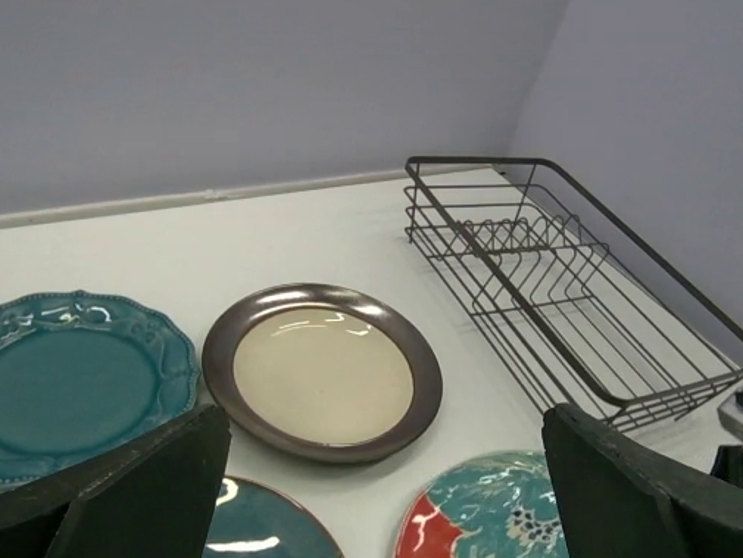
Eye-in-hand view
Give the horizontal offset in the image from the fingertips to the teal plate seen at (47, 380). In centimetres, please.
left: 28.8 cm
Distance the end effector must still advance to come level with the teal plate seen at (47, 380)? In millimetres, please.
around 191 mm
